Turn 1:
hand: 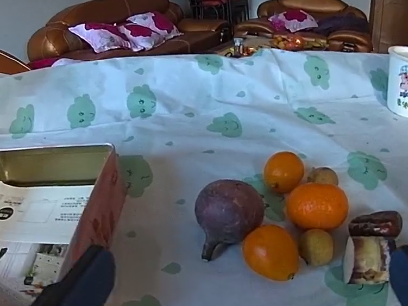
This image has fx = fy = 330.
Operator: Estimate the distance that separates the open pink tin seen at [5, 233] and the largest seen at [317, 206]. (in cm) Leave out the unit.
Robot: 26.6
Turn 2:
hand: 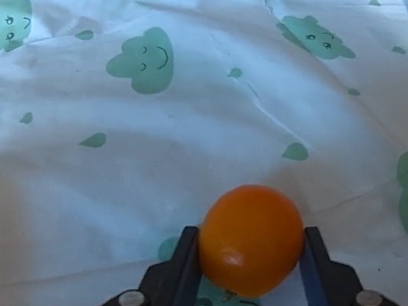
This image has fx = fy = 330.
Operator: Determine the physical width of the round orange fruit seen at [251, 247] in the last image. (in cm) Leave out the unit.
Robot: 3.4
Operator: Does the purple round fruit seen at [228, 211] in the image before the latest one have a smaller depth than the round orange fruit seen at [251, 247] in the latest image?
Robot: No
